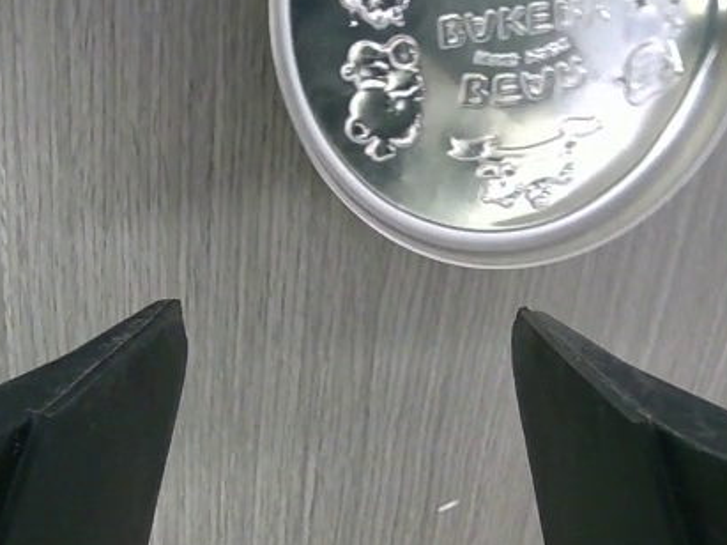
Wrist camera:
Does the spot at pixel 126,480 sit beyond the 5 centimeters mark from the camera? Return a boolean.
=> true
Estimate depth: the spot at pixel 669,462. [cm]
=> roughly 7.9 centimeters
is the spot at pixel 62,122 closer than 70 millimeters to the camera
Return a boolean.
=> false
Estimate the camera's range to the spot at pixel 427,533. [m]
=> roughly 0.242 meters
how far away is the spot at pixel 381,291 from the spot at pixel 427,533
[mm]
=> roughly 93 millimeters
